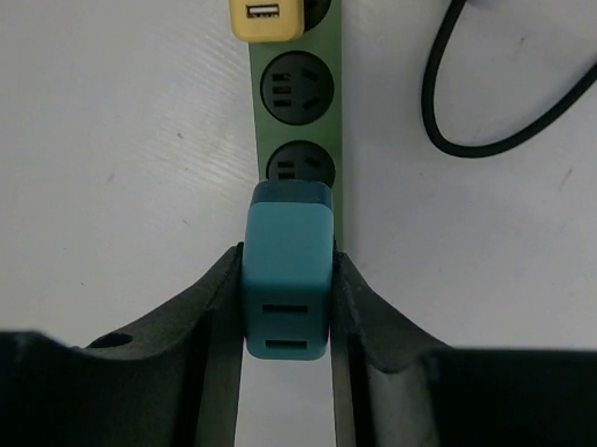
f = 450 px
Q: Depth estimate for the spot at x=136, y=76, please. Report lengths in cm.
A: From where the picture was taken, the spot at x=136, y=76 is about 25.2 centimeters away.
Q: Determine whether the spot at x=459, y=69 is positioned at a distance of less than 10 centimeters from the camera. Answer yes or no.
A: No
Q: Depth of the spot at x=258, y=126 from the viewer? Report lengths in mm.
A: The z-distance from the camera to the spot at x=258, y=126 is 234 millimeters.
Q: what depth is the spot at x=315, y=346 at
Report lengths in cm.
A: The camera is separated from the spot at x=315, y=346 by 13.7 centimeters.
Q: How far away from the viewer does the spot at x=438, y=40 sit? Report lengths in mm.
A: Looking through the camera, the spot at x=438, y=40 is about 233 millimeters away.
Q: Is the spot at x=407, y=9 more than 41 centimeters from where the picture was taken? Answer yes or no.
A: No
